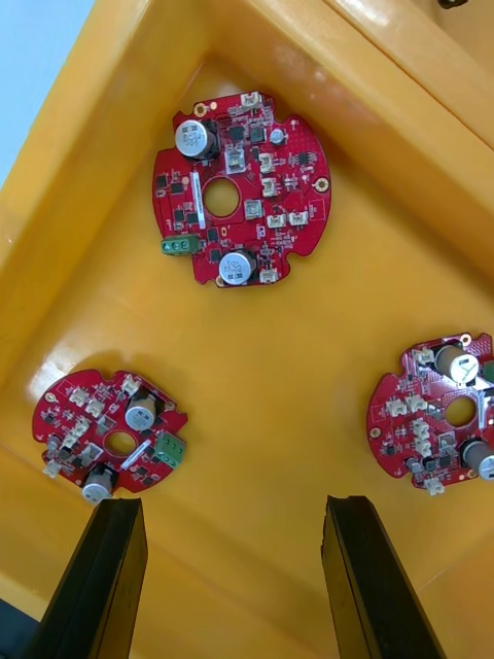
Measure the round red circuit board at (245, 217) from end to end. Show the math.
Actual span ≈ 9.0 cm
Endpoints: (227, 97), (255, 283)
Apparent span = √((255 - 227)² + (283 - 97)²) = 188 px
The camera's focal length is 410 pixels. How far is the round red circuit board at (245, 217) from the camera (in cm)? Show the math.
Depth = focal length · actual span / apparent span = 410 · 9.0 / 188 = 19.6 cm
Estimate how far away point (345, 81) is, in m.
0.136
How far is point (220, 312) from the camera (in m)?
0.228
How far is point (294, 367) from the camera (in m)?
0.233
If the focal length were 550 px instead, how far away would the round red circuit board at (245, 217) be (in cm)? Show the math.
Depth = focal length · actual span / apparent span = 550 · 9.0 / 188 = 26.3 cm
